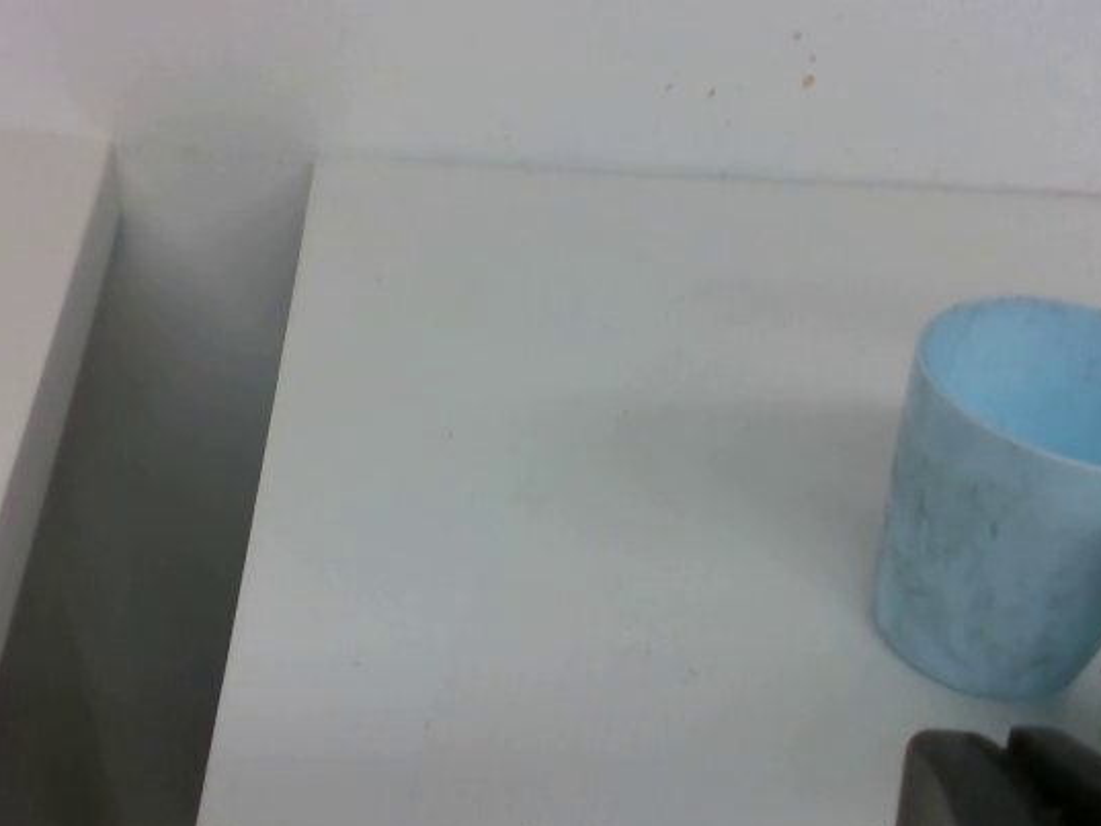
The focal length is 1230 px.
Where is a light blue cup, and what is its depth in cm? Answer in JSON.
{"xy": [1034, 482], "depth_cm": 29.3}
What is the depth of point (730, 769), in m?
0.323
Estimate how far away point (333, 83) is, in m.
0.560
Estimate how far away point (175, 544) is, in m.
0.735
